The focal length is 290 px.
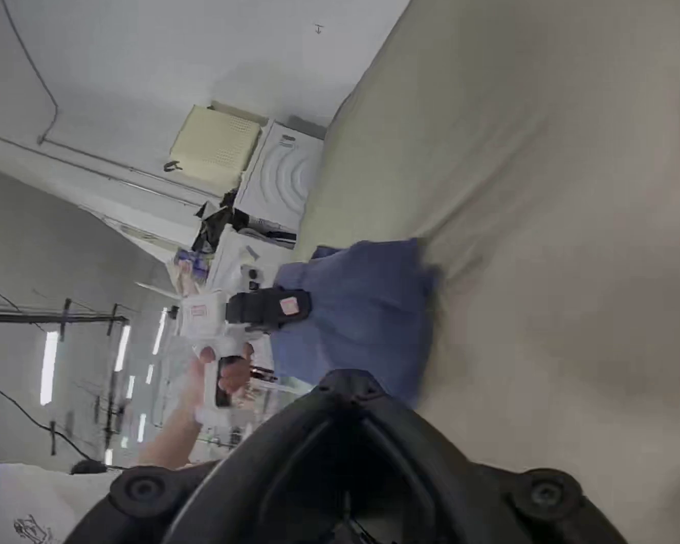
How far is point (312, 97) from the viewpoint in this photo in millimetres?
1328

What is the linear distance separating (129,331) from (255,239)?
4.21m

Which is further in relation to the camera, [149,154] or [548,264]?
[149,154]

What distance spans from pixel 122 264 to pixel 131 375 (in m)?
1.81

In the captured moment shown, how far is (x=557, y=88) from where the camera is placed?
13.4 centimetres

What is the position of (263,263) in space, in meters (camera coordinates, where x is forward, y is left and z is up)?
(1.299, 0.348, 0.036)

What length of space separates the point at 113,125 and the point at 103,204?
70.4 cm

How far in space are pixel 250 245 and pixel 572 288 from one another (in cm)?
129.5

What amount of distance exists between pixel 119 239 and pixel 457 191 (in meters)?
4.92

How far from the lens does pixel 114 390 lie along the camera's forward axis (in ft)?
12.12

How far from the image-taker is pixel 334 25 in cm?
86.8

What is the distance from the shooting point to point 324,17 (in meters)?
0.84

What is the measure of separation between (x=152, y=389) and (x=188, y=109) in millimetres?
4229

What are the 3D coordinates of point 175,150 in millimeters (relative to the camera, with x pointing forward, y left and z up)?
(1362, 929, 656)

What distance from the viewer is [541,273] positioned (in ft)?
0.46

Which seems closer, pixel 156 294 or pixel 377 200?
pixel 377 200

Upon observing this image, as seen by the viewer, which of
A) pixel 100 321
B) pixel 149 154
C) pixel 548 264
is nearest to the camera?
pixel 548 264

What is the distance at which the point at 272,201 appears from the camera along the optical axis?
4.450 ft

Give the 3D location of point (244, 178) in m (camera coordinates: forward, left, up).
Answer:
(1.324, 0.469, 0.450)

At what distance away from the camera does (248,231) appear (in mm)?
1347

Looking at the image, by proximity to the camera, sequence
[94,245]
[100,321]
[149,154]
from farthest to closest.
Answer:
[100,321] > [94,245] > [149,154]

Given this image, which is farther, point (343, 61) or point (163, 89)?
point (163, 89)

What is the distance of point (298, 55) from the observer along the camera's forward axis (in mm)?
1059
